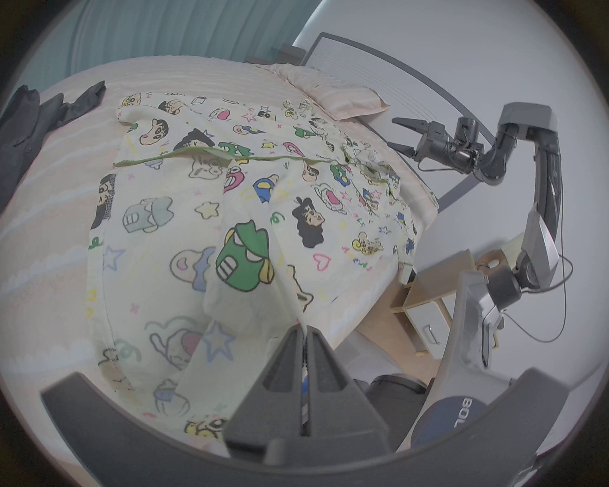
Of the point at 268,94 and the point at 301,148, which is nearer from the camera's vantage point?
the point at 301,148

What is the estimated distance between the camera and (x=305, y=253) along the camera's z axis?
0.16m

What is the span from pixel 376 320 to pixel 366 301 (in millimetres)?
631

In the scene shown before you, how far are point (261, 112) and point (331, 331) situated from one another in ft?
1.27

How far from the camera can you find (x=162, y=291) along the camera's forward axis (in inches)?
3.48

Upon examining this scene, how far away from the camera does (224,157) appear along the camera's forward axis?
16.5 centimetres

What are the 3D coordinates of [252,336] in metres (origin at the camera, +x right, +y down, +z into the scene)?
(-0.035, 0.063, 0.100)

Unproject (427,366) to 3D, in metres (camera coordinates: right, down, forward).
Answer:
(0.731, 0.732, 0.680)

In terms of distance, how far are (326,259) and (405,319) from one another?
0.90m

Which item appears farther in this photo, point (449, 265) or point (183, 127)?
point (449, 265)

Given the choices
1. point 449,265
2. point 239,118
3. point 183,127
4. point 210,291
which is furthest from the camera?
point 449,265

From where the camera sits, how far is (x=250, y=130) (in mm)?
228

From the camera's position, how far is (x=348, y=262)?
0.18 meters

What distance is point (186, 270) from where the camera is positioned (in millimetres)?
103

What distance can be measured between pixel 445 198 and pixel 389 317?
65.4cm

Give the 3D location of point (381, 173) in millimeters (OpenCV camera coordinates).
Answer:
(202, -181, 383)

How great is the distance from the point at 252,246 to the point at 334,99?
0.78 meters

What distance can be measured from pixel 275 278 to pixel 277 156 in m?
0.18

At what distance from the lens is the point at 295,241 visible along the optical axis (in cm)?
16.4

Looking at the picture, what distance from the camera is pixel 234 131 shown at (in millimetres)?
212

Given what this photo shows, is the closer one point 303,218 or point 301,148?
point 303,218

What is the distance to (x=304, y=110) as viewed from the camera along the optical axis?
40.6cm

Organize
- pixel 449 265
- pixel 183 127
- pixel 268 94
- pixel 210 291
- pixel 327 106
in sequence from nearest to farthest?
pixel 210 291 < pixel 183 127 < pixel 268 94 < pixel 327 106 < pixel 449 265
